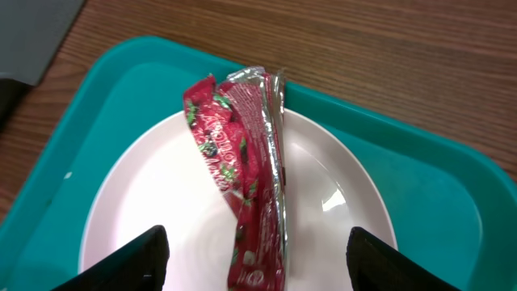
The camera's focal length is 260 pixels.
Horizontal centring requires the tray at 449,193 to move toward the left.
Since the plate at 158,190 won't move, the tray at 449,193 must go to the left in the image to meet it.
